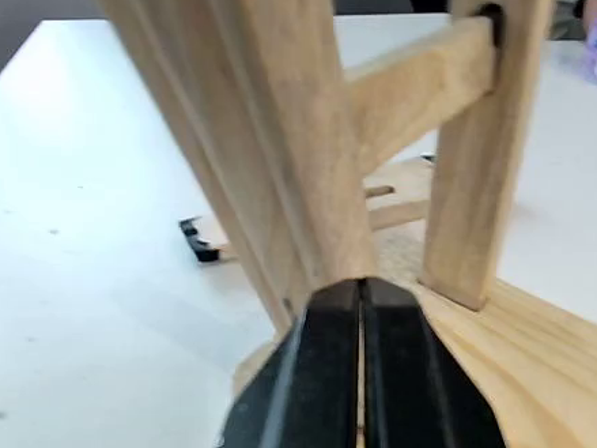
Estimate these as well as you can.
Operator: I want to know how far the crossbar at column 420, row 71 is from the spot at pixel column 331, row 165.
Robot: The crossbar at column 420, row 71 and the spot at pixel column 331, row 165 are 0.049 m apart.
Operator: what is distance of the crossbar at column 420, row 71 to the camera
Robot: The camera is separated from the crossbar at column 420, row 71 by 0.129 m.
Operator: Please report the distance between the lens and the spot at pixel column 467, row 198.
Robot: The camera depth at the spot at pixel column 467, row 198 is 0.193 m.
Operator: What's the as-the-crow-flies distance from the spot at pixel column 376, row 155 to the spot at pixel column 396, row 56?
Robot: Taking depth into account, the spot at pixel column 376, row 155 and the spot at pixel column 396, row 56 are 0.029 m apart.
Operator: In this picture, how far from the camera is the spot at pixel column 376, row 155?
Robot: Seen from the camera, the spot at pixel column 376, row 155 lies at a depth of 0.122 m.
